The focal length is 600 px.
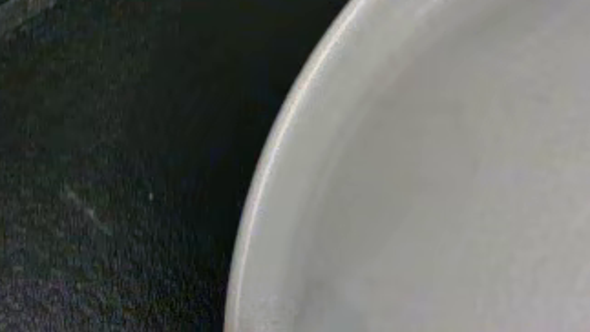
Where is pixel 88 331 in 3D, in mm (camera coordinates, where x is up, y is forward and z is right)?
(-30, 103, -37)

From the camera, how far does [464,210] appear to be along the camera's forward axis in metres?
0.112

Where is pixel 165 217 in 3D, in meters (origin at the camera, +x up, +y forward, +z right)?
(-0.009, 0.106, -0.024)

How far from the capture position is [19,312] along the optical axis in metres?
0.101

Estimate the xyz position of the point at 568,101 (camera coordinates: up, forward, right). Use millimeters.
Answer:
(12, 116, 51)

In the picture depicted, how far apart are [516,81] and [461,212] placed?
26mm

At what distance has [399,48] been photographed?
11.2 centimetres

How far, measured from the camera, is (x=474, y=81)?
113mm

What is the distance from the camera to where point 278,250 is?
0.351ft

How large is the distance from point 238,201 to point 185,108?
19 millimetres

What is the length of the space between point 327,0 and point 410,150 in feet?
0.103

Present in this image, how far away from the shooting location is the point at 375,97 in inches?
4.37

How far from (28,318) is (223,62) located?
0.190 ft

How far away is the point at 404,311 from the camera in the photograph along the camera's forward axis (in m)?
0.110

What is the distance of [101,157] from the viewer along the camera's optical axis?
0.104 meters

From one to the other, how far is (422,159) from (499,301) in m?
0.030

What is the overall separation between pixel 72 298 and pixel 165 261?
0.059 ft

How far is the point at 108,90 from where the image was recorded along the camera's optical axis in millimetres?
105
